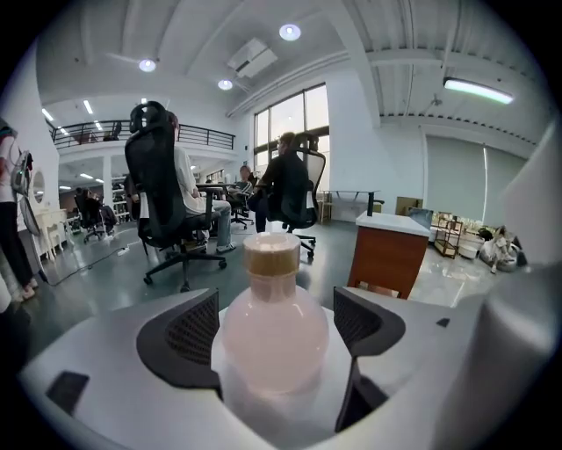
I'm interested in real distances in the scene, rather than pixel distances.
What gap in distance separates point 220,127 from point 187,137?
5.383 ft

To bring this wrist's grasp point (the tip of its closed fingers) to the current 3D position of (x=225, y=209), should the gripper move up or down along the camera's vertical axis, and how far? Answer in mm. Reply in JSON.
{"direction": "up", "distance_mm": 218}

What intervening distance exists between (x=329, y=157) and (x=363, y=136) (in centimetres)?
104.1

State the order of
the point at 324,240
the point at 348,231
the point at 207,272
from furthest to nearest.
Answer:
1. the point at 348,231
2. the point at 324,240
3. the point at 207,272

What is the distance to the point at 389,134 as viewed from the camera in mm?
2180

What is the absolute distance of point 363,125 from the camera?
8.197 ft

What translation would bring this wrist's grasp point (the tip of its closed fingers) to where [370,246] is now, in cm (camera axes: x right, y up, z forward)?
(52.6, -6.7, 56.6)

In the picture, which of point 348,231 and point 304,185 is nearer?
point 304,185

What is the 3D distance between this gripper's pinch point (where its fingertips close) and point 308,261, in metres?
1.202

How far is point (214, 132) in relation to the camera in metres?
4.844

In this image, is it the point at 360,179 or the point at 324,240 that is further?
the point at 360,179

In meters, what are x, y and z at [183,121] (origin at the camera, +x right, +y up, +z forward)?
(-3.755, 4.123, 3.750)

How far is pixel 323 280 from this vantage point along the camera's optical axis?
36.94 inches

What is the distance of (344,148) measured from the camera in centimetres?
297.5

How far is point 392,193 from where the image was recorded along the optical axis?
8.112 ft

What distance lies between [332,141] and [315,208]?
299.1 centimetres

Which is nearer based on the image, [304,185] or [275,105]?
[304,185]

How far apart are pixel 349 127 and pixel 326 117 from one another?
103.4 centimetres

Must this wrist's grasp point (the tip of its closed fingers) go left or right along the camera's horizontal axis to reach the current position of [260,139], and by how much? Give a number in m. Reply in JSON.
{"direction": "left", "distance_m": 0.781}

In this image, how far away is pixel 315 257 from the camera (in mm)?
1328

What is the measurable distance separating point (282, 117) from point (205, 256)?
552.8 centimetres

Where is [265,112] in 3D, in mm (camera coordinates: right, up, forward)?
(-538, 4871, 4686)

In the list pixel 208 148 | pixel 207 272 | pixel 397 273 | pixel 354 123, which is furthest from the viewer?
pixel 208 148

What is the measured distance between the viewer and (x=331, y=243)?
171.8cm

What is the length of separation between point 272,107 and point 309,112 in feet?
6.274

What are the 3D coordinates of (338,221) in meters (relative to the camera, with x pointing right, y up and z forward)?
(1.474, 0.095, 3.071)

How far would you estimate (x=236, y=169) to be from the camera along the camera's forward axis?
19.334 feet
